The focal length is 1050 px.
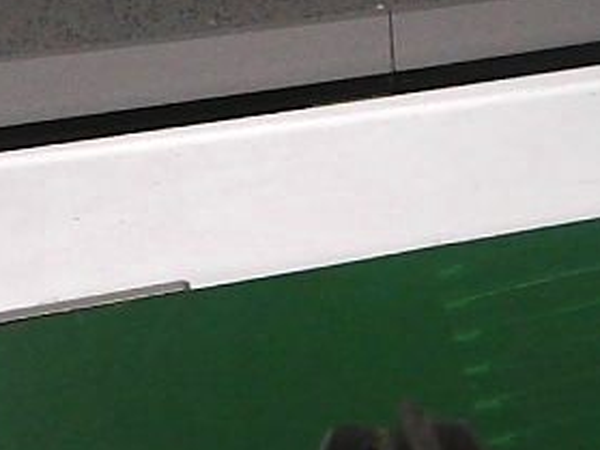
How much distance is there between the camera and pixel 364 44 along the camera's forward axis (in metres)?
0.553

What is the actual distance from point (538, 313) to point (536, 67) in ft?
0.800

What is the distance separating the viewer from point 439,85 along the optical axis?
574mm

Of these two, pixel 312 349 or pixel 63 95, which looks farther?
pixel 63 95

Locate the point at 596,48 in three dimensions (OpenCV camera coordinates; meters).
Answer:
(0.162, -0.097, 0.569)

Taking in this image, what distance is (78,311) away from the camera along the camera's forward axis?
389 millimetres

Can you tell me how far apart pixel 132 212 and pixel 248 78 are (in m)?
0.097

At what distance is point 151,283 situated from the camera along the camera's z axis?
1.614ft

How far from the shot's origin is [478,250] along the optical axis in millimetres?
387

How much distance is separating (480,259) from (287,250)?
0.437ft

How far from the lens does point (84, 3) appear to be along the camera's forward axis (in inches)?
20.34

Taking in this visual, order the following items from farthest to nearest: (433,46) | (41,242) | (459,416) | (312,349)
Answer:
(433,46), (41,242), (312,349), (459,416)

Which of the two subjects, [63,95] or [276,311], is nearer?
[276,311]

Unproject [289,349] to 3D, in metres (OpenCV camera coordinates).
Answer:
(-0.004, 0.043, 0.366)

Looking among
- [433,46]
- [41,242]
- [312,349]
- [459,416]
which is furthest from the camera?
[433,46]

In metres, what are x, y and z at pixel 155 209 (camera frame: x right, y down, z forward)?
(-0.070, -0.007, 0.527)

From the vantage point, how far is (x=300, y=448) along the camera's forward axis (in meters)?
0.337

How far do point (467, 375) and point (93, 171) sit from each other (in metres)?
0.272

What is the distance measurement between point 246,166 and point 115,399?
0.671 ft

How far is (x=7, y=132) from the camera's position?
578 mm

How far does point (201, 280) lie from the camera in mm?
487

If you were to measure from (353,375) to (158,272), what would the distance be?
0.166 metres

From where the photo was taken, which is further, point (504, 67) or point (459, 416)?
point (504, 67)
